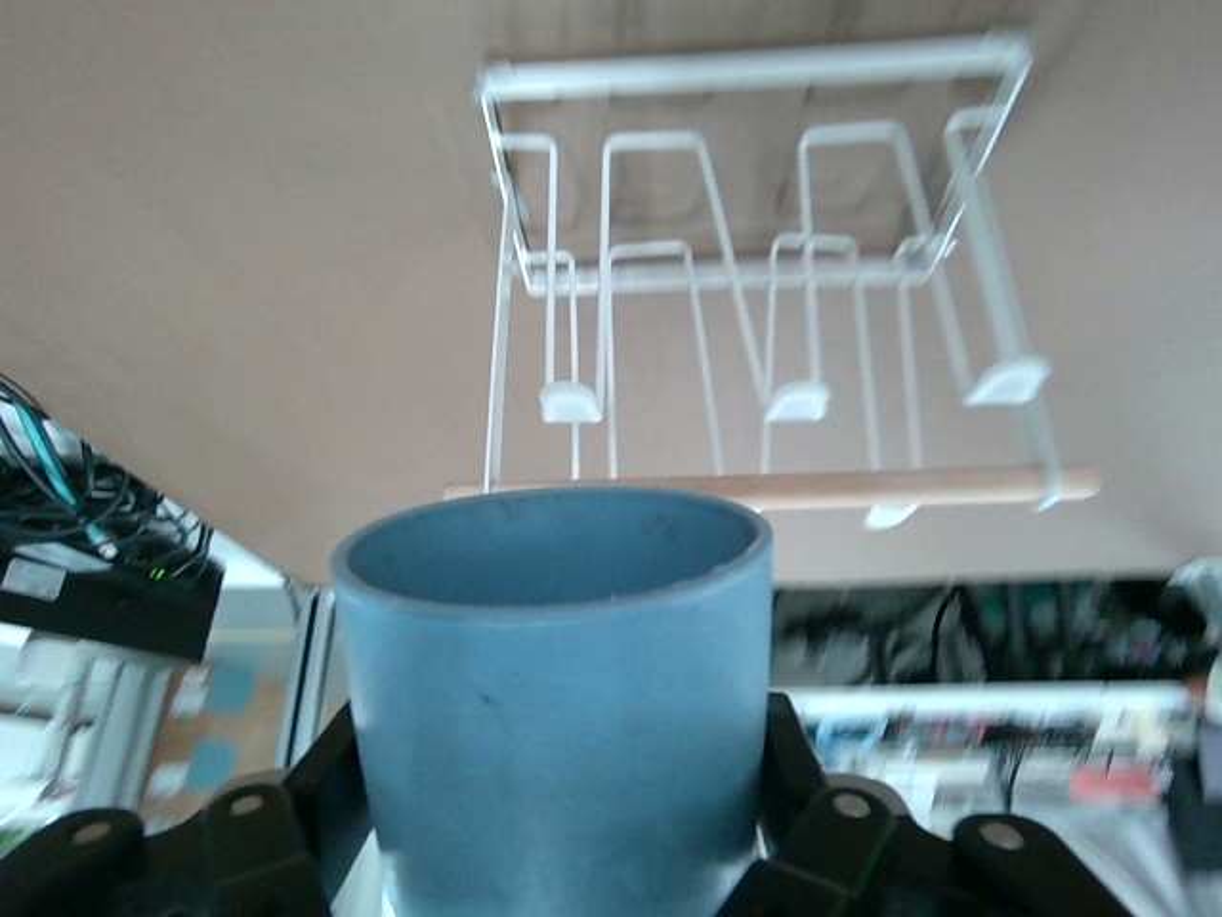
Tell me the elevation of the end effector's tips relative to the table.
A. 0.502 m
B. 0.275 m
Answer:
B
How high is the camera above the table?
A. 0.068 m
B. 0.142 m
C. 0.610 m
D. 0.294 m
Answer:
D
